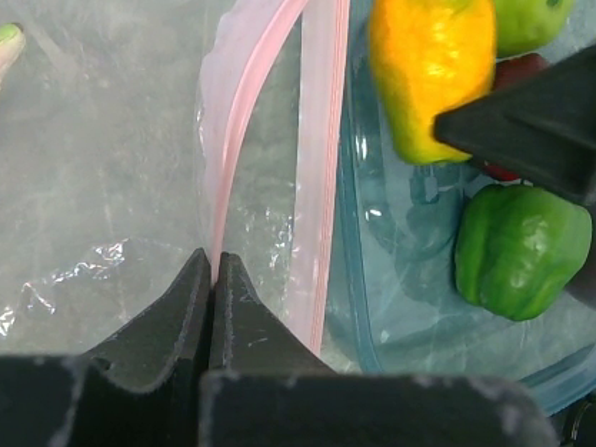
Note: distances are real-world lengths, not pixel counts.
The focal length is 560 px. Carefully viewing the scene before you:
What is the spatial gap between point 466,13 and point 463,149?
0.065 metres

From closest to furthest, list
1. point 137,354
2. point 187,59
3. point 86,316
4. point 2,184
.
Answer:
point 137,354, point 2,184, point 86,316, point 187,59

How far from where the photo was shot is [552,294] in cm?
39.4

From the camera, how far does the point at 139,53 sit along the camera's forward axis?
0.972 ft

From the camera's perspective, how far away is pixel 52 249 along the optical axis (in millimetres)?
273

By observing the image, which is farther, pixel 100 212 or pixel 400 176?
pixel 400 176

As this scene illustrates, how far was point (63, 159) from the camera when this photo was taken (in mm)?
276

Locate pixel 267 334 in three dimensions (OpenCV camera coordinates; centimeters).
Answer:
(-0.5, 1.8, 9.1)

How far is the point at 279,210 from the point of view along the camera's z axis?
346 mm

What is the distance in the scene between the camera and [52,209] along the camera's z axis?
0.273 m

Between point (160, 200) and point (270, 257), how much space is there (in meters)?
0.078

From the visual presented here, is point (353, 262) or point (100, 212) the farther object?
point (353, 262)

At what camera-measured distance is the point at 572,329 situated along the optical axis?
510mm

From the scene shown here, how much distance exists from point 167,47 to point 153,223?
0.099 meters

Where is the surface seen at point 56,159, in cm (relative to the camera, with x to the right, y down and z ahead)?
(-12.3, -3.3, 27.3)

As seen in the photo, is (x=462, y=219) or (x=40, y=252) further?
(x=462, y=219)

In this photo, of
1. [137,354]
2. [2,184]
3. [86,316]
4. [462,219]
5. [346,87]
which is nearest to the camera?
[137,354]

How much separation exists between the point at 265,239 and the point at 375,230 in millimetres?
86

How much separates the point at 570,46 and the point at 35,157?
46.2 centimetres

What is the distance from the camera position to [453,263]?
0.428 meters

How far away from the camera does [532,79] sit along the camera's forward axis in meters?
0.257

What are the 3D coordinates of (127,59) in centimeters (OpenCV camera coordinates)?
(-9.2, -8.9, 29.3)

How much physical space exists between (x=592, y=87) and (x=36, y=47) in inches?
10.15
